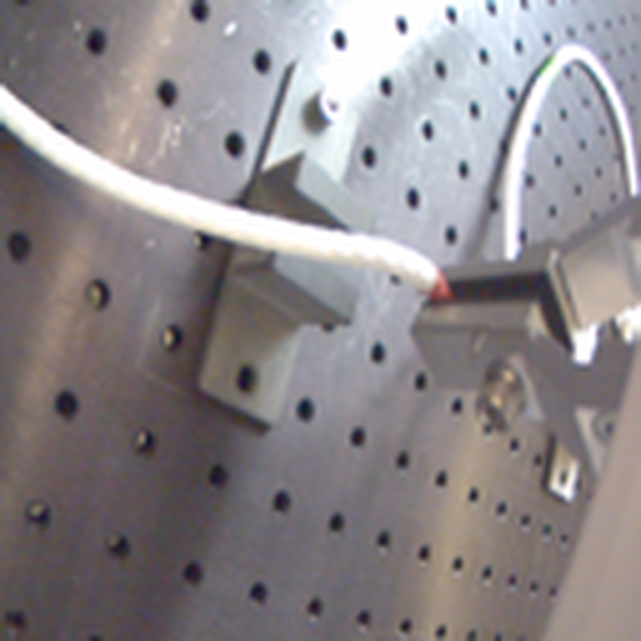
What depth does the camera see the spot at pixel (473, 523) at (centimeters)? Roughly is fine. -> That's 23 cm.
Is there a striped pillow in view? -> No
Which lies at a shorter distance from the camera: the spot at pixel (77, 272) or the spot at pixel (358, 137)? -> Closer: the spot at pixel (77, 272)
